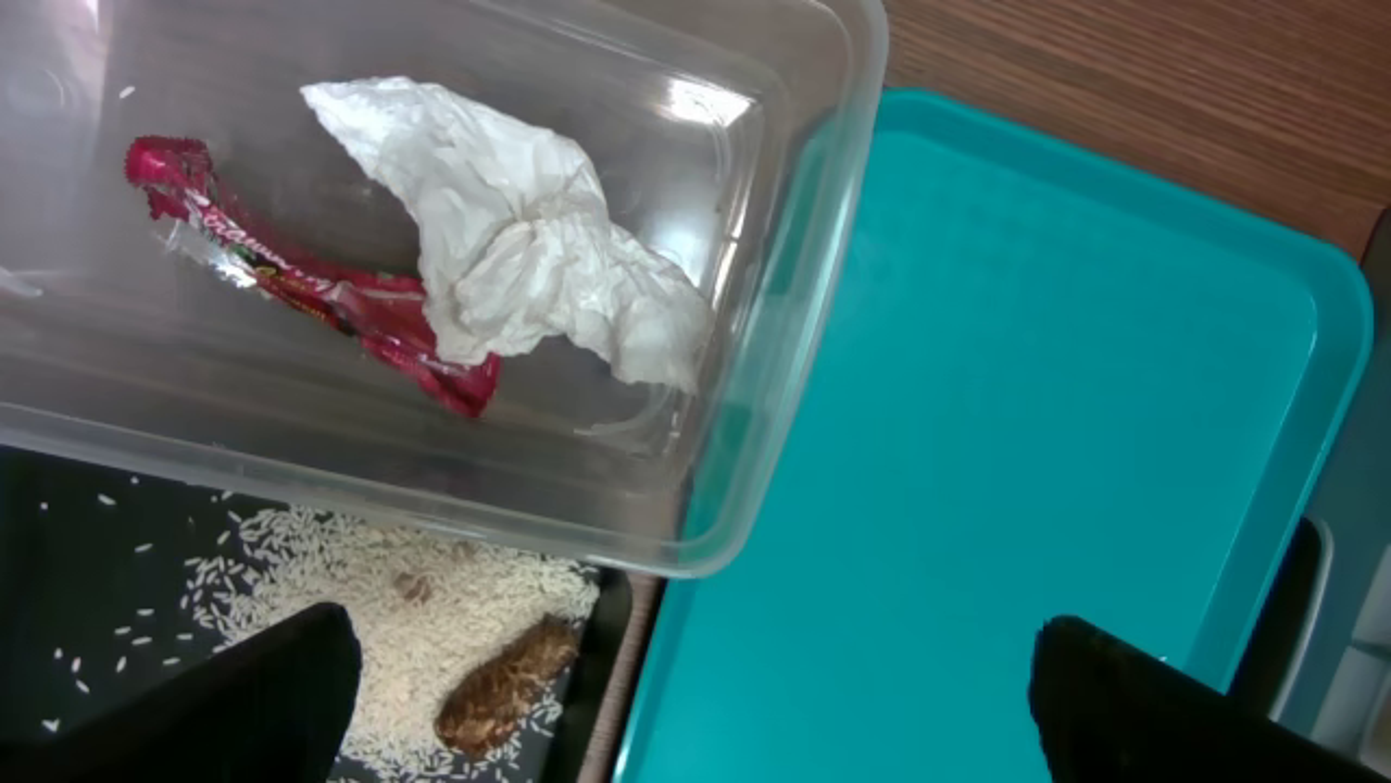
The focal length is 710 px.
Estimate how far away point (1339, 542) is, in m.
0.34
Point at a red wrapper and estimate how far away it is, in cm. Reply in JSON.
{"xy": [283, 275], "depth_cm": 23.7}
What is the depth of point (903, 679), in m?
0.35
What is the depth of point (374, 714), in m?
0.31
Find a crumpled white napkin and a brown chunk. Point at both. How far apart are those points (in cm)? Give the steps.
Crumpled white napkin: pixel (533, 249), depth ~ 26.3 cm
Brown chunk: pixel (507, 686), depth ~ 30.3 cm
Offset in the image plane ~ 18.1 cm
Depth offset = 30.3 - 26.3 = 4.0 cm
Distance = sqrt(offset in the image plane**2 + depth offset**2) = sqrt(18.1**2 + 4.0**2) = 18.5 cm
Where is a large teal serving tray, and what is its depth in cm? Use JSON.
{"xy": [1022, 392], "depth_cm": 33.9}
